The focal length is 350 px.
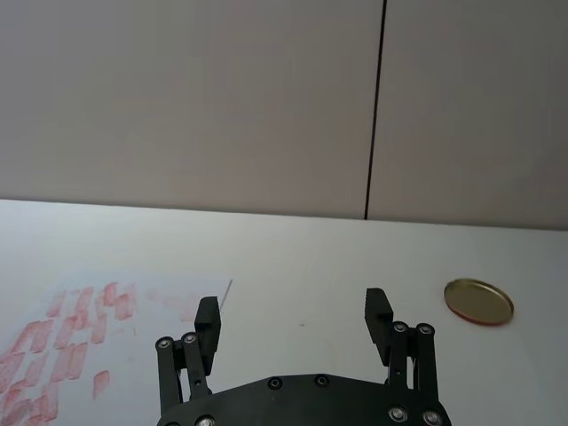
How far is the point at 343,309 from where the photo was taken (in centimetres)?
36.6

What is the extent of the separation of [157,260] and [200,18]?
300 millimetres

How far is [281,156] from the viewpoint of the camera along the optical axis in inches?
19.02

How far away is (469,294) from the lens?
37.0 centimetres

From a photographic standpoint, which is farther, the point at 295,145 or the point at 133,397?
the point at 295,145

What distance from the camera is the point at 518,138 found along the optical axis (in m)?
0.411

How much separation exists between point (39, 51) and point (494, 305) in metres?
0.644

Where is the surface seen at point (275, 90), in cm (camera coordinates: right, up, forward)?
(-1.0, 15.5, 43.8)

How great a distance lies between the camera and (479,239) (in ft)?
1.465

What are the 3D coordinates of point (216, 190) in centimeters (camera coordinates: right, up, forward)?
(-10.2, 3.5, 53.3)

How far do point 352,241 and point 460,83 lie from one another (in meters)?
0.224

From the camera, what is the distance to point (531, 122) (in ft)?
1.312

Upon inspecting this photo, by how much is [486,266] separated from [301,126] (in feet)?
0.925

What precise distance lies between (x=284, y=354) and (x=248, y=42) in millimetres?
350

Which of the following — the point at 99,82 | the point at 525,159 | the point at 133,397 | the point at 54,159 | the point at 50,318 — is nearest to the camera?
the point at 133,397

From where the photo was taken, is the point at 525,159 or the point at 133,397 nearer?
the point at 133,397

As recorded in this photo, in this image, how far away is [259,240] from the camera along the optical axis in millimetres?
470

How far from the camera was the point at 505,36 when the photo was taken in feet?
1.187

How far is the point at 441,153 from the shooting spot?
438 mm

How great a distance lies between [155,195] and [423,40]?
433 mm

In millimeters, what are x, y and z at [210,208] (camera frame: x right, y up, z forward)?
(-115, 8, 550)

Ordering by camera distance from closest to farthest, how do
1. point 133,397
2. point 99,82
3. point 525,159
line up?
point 133,397
point 525,159
point 99,82

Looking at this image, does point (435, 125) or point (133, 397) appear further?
point (435, 125)
